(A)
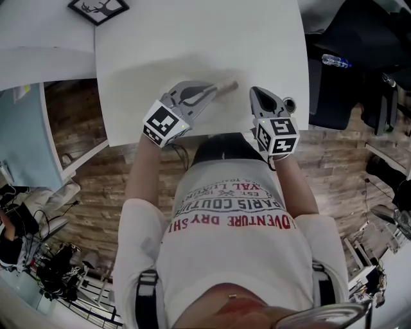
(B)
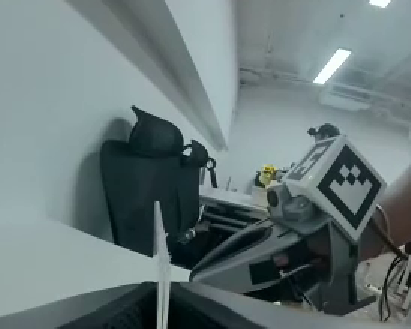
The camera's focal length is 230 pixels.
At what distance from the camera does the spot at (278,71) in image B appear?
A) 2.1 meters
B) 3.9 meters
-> B)
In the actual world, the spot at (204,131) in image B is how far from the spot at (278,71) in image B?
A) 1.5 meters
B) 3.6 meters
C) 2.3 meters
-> C)
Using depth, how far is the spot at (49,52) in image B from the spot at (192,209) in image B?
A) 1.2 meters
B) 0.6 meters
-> A)
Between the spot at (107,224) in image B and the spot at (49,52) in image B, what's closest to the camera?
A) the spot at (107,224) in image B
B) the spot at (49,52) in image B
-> B)
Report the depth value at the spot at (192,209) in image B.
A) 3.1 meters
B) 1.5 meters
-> B)
